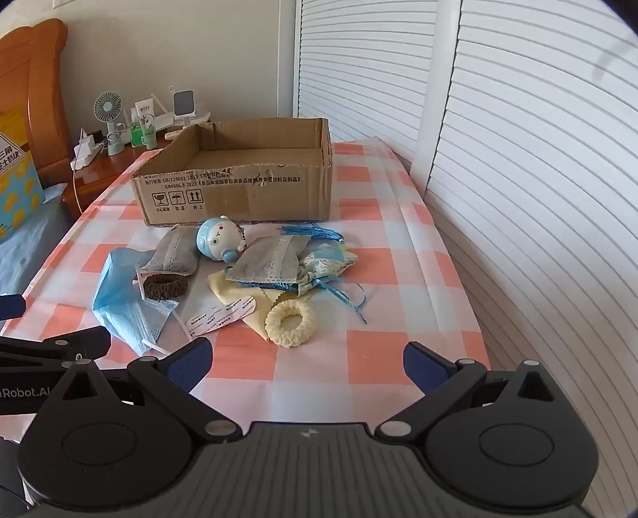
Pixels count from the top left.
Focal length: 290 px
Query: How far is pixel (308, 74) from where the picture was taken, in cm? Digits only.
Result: 87.0
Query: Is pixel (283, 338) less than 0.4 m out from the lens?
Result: yes
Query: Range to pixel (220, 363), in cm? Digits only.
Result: 22.6
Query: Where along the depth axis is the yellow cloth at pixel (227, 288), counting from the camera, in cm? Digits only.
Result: 27.9
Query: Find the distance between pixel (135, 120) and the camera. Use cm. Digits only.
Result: 71.0
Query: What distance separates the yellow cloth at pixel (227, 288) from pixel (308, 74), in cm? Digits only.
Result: 92.6
